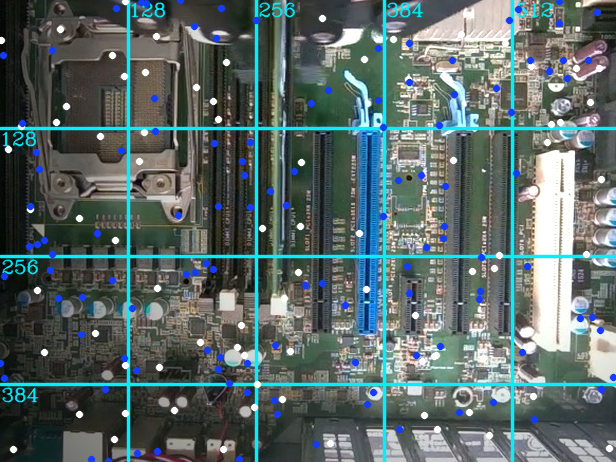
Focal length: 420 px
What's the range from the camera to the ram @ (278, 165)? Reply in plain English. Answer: Looks like 18.8 cm.
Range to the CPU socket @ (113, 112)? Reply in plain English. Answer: Its depth is about 19.3 cm.
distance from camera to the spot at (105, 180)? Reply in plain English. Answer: Roughly 18.8 cm from the viewpoint.
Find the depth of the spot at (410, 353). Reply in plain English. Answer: Around 19.7 cm.
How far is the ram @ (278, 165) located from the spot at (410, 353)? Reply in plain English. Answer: roughly 10.7 cm
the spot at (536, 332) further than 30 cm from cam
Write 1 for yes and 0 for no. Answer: 0
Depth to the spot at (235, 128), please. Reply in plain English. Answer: Estimated at 19.1 cm.
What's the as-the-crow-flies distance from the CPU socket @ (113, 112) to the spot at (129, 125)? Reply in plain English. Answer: About 1.1 cm.
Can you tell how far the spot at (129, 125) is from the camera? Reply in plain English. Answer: Maybe 19.2 cm.
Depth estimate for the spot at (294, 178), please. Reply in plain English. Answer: 19.5 cm.
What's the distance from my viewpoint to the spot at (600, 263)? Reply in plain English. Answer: Somewhere near 19.1 cm.
